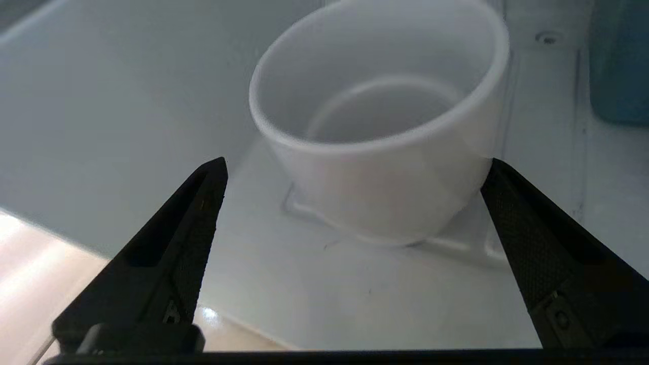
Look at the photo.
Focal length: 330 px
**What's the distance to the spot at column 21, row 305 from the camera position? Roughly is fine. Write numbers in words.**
two hundred eighty-one millimetres

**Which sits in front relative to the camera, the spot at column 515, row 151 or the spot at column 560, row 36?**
the spot at column 515, row 151

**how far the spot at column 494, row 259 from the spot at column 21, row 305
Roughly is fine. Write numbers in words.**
three hundred sixty-nine millimetres

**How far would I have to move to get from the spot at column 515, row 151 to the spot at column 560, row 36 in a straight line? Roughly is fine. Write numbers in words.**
eighty-one millimetres

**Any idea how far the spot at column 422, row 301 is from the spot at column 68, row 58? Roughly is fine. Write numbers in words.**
one hundred ninety-two millimetres

